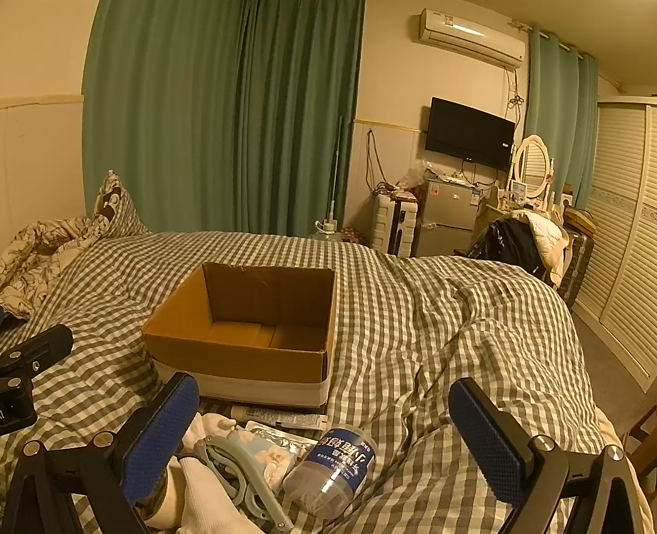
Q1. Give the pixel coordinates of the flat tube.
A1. [281, 418]

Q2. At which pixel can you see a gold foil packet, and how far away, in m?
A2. I can't tell, because I don't see any gold foil packet.

